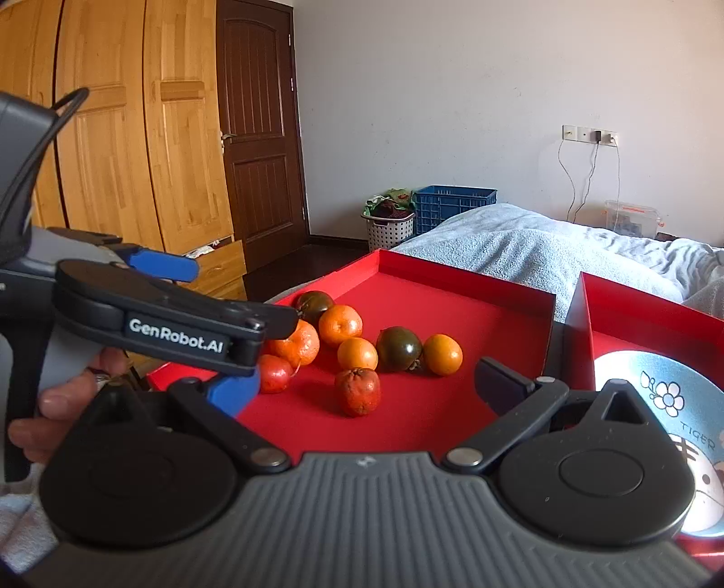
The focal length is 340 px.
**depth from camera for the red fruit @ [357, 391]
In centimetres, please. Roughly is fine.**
Roughly 22 cm.

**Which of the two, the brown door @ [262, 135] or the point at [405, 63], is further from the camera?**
It would be the brown door @ [262, 135].

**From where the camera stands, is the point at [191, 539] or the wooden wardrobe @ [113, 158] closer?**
The point at [191, 539] sits closer.

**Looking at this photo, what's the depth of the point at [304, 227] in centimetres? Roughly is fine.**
Roughly 280 cm from the viewpoint.

